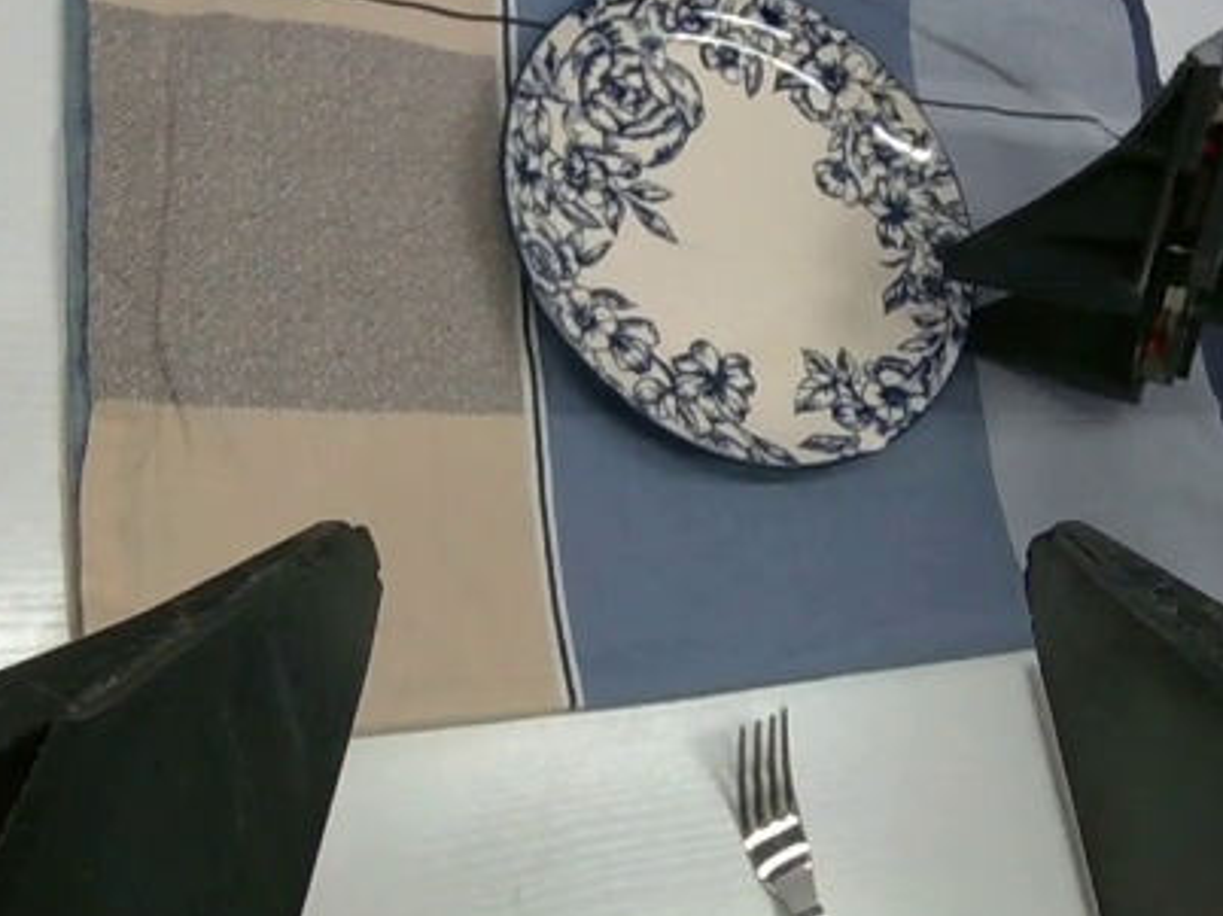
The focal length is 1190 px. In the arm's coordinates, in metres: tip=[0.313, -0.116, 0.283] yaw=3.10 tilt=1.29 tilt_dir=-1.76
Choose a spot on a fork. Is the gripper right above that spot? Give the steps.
Fork: at (771, 814)
Going straight down, the gripper lands at: (333, 737)
Gap right in the picture ≈ 0.157 m
Gap up in the picture ≈ -0.020 m
Picture right, in the arm's axes = (cos(yaw), sin(yaw)) = (cos(3.10), sin(3.10)) = (-0.999, 0.042)
Picture up, in the arm's axes = (-sin(yaw), cos(yaw)) = (-0.042, -0.999)
Move = gap right · picture right + gap up · picture up = 0.157 · (-0.999, 0.042) + (-0.020) · (-0.042, -0.999) = (-0.156, 0.027) m
Target = tip + move = (0.313, -0.116) + (-0.156, 0.027) = (0.157, -0.089) m
Length of the move = √((-0.156)² + 0.027²) = 0.158 m
Lined up (within 0.02 m)? 0.158 ≥ 0.02, so no
